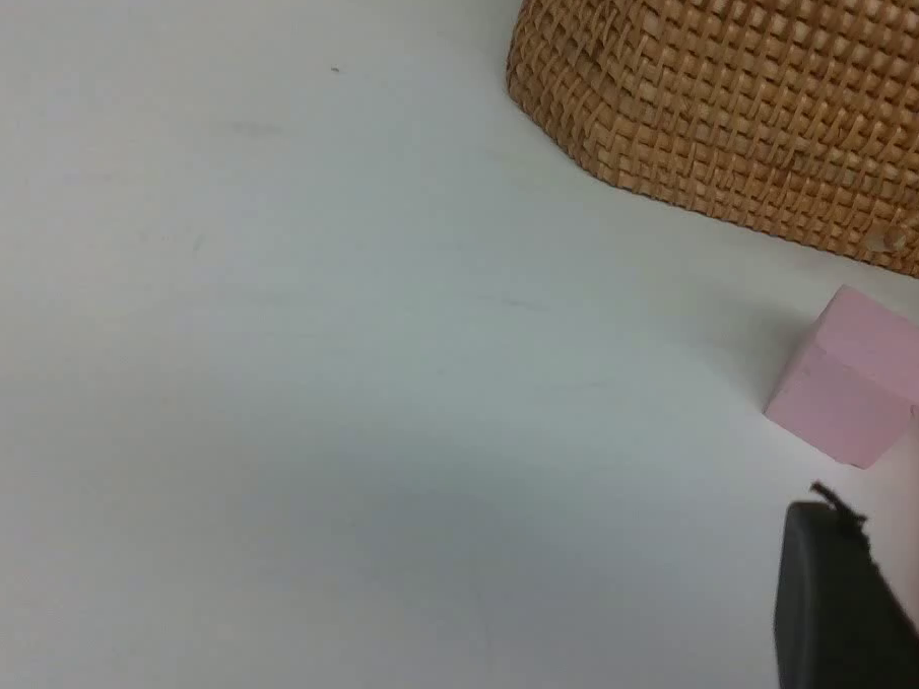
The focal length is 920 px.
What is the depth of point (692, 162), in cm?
32.5
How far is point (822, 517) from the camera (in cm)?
10.7
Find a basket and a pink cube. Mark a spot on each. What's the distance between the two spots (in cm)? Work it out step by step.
Basket: pixel (848, 101), depth ≈ 30.4 cm
Pink cube: pixel (857, 375), depth ≈ 25.9 cm
Gap in the image plane ≈ 8.9 cm
Depth gap = 30.4 − 25.9 = 4.5 cm
Distance = √(gap in the image plane² + depth gap²) = √(8.9² + 4.5²) = 10.0 cm
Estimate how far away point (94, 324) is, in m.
0.23
